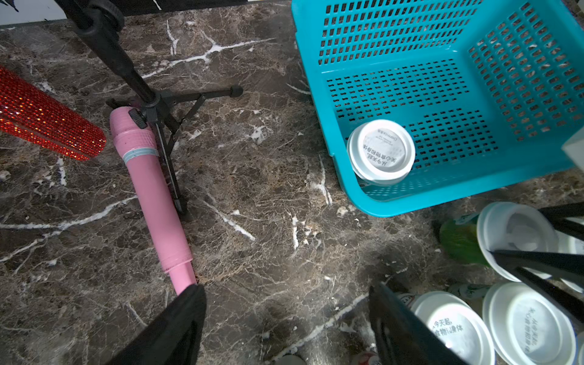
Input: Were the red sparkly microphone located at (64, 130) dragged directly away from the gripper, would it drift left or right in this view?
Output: Left.
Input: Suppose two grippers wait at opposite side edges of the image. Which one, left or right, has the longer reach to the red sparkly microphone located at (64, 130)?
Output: Right.
